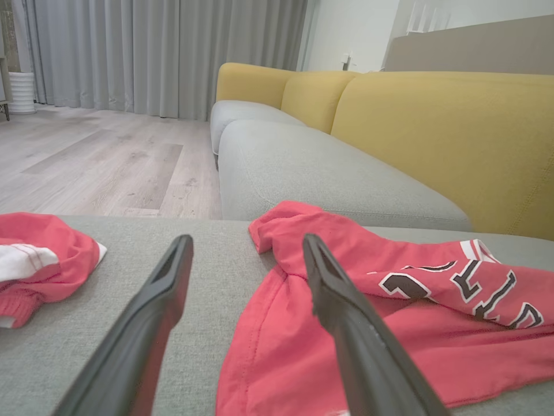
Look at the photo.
How far away from the viewer does the point at (90, 269) sit?
1: 0.23 m
2: 1.39 m
3: 0.76 m
4: 0.42 m
1
Compute the depth of the point at (232, 56) in camera coordinates.
1: 1.53 m
2: 7.19 m
3: 3.32 m
3
distance from camera to the garment near (440, 345)?
1: 0.09 m
2: 0.22 m
3: 0.14 m
4: 0.36 m
2
Seen from the camera, which is farther off, the point at (70, 156) or the point at (33, 19)?
1: the point at (70, 156)
2: the point at (33, 19)
2
How far does the camera sit from the point at (340, 62)?
1: 2.34 m
2: 5.04 m
1
What distance separates the point at (110, 109) from the camera?
1: 3.19 m
2: 0.82 m
3: 1.62 m
4: 0.42 m
1
Please tell me the depth of the point at (66, 343) as seen from the camera.
1: 0.17 m
2: 0.10 m
1
